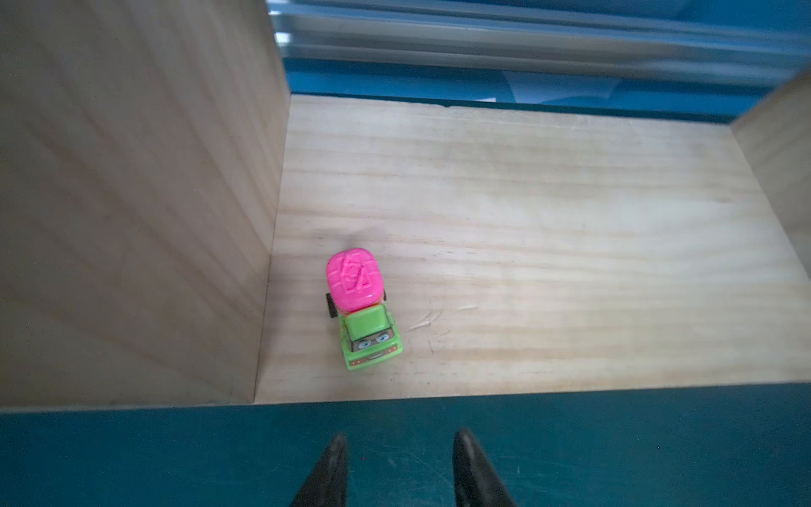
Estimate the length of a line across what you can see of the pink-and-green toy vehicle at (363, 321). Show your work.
Actual size ≈ 5.5 cm
Edges: (341, 252), (377, 362)
Apparent size = sqrt((377 - 341)^2 + (362 - 252)^2) = 116 px
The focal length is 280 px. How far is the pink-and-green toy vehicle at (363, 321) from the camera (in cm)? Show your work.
Distance from the camera = focal length * actual size / apparent size = 280 * 5.5 / 116 = 13.3 cm
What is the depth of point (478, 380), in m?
0.156
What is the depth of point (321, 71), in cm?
24.2
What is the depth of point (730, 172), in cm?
23.2
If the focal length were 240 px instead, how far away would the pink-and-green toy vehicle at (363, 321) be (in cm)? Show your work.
Distance from the camera = focal length * actual size / apparent size = 240 * 5.5 / 116 = 11.4 cm
